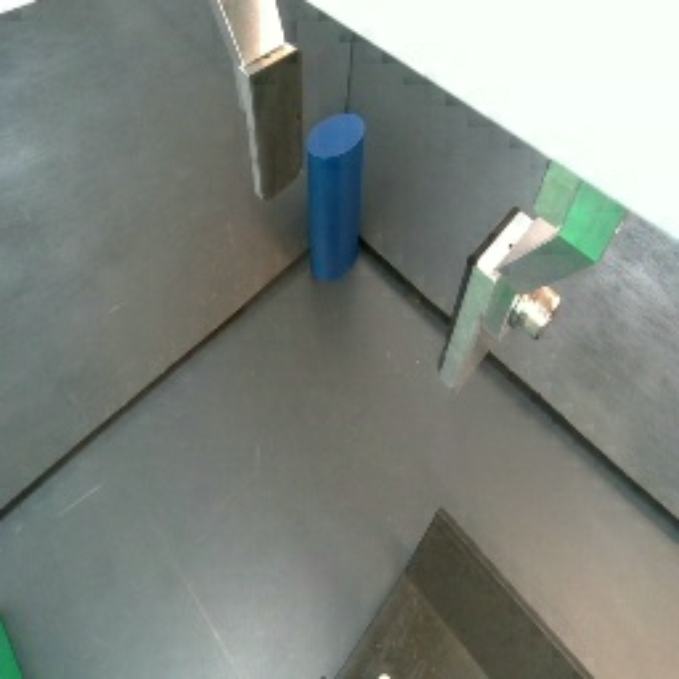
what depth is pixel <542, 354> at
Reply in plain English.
Estimated at 12.5 in.
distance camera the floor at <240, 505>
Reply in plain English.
11.4 in.
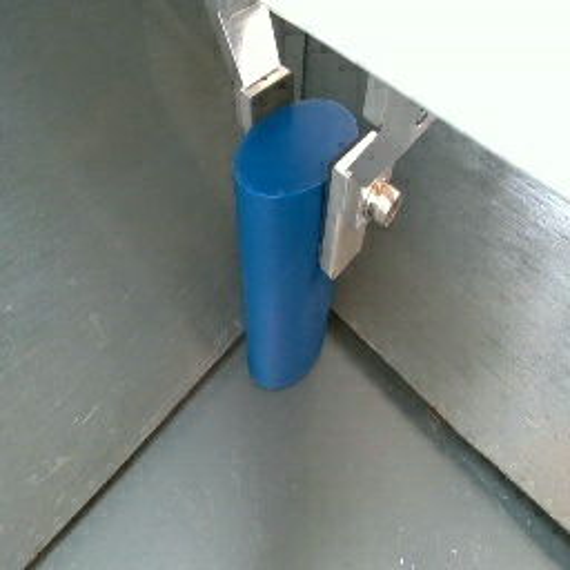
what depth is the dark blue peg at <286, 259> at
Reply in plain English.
Estimated at 5.2 in.
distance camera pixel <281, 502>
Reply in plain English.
6.4 in.
